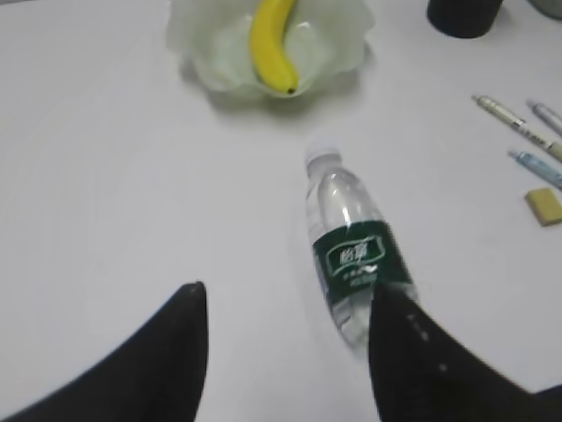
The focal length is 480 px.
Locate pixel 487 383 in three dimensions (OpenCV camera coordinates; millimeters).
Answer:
(32, 27, 78)

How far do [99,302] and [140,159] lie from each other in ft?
0.460

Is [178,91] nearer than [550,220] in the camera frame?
No

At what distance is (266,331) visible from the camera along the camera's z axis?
0.377 metres

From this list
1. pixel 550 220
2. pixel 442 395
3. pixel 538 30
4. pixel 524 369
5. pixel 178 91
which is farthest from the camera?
pixel 538 30

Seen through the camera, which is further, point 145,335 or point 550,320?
point 550,320

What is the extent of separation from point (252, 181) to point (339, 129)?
0.107m

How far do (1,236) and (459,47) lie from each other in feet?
1.656

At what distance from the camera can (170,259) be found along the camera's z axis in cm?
40.6

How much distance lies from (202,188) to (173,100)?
115 mm

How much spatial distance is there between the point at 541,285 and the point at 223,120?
1.054 feet

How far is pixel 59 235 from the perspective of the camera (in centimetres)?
41.3

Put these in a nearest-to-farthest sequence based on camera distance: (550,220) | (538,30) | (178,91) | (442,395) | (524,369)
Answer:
(442,395)
(524,369)
(550,220)
(178,91)
(538,30)

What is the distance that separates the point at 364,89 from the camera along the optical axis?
0.512 metres

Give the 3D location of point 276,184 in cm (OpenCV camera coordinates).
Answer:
(-0.4, -2.5, 44.7)

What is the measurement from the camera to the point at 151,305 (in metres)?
0.385

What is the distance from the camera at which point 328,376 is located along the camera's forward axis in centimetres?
36.3

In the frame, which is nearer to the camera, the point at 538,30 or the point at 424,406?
the point at 424,406

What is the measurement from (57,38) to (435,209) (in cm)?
44.7

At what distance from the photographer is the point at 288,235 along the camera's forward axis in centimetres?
42.0

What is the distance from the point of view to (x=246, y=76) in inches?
20.21

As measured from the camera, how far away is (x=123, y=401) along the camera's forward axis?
0.234 feet

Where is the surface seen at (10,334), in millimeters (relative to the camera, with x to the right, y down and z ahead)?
(-204, 93, 371)
